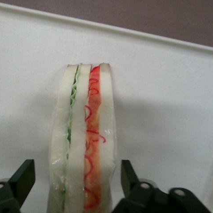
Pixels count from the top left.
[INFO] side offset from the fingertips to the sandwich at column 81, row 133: right: 0.4 centimetres
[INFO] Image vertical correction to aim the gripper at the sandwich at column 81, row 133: up
